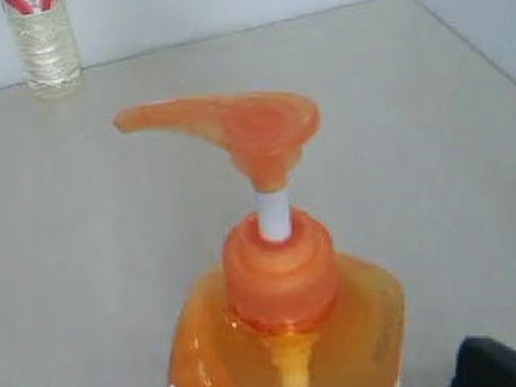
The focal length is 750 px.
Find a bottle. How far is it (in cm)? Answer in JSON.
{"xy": [284, 369], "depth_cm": 23.8}
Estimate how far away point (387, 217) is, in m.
0.591
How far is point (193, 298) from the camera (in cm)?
27.4
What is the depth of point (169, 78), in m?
0.834
